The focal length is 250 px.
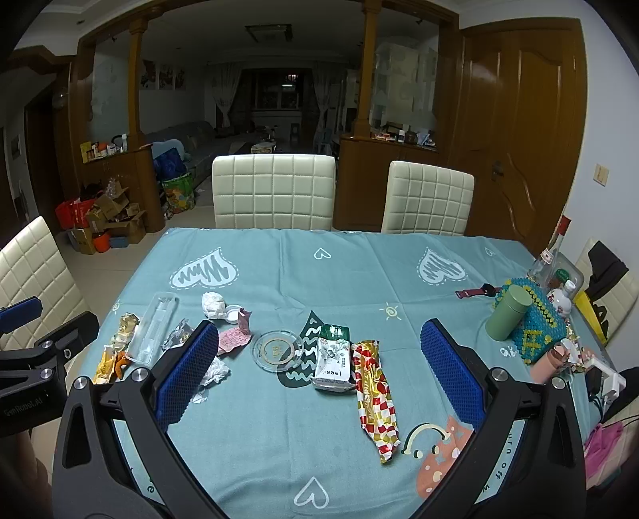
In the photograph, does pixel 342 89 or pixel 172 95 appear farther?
pixel 342 89

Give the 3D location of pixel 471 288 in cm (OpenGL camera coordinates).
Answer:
(39.2, -8.4, -54.4)

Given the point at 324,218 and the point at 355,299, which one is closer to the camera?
the point at 355,299

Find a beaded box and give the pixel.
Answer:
(535, 323)

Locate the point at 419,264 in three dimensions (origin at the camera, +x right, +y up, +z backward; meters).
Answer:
(0.270, -0.021, -0.624)

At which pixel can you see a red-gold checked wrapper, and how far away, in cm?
(376, 393), 32.0 cm

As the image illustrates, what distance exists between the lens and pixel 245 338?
0.397 metres

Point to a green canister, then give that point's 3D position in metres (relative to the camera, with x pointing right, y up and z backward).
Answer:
(507, 313), at (0.379, -0.116, -0.378)

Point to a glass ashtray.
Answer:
(276, 350)

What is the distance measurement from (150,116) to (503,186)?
4.434 m

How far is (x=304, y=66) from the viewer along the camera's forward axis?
4473 millimetres

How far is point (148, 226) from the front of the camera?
6.696 ft

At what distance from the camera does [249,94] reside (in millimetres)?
4756

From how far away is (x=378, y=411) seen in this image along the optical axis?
0.297 m

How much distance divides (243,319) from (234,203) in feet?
1.613

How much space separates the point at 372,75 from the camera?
5.111 feet

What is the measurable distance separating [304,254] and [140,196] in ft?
7.077

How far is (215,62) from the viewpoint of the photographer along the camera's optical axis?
13.048ft

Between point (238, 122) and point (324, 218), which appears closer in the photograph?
point (324, 218)

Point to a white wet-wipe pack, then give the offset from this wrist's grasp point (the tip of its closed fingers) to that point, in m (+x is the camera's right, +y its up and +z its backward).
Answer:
[334,359], offset (0.021, -0.118, -0.215)

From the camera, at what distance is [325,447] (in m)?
0.256

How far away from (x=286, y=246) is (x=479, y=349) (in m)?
0.525
